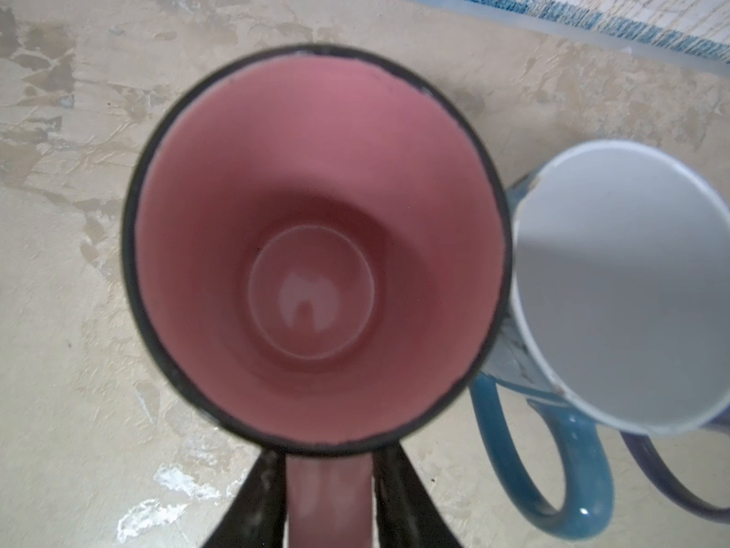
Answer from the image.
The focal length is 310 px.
Estimate the camera's range to the spot at (x=115, y=141). Answer: Roughly 0.169 m.
The spot at (x=313, y=87) or the spot at (x=318, y=30), farther from camera? Answer: The spot at (x=318, y=30).
What's the z-distance of the spot at (x=645, y=263) from the camera? Answer: Roughly 0.129 m.
Now find how far the spot at (x=63, y=214) is from the spot at (x=318, y=30). Answer: Roughly 0.195 m.
What's the depth of the spot at (x=63, y=214) in this frame? Answer: Roughly 0.157 m.
